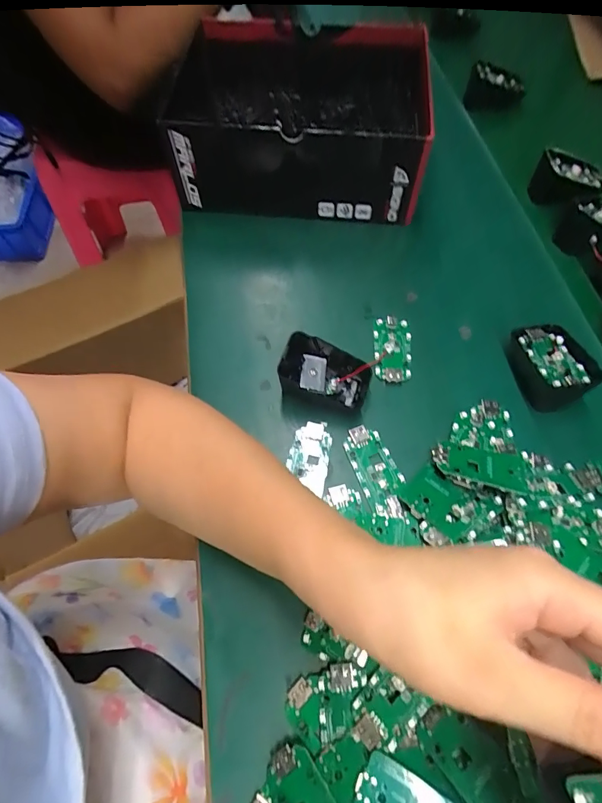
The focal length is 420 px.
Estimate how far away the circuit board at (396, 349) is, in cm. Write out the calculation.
Edge pixels: (392, 316), (393, 384)
Real size ≈ 5.8 cm
Size in the image = √((393 − 392)² + (384 − 316)²) = 68 px
Distance = focal length × real size / size in the image = 420 × 5.8 / 68 = 35.8 cm
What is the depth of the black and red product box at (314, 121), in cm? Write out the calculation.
Edge pixels: (160, 123), (434, 123)
Real size ≈ 28.8 cm
Size in the image = 434 − 160 = 274 px
Distance = focal length × real size / size in the image = 420 × 28.8 / 274 = 44.1 cm
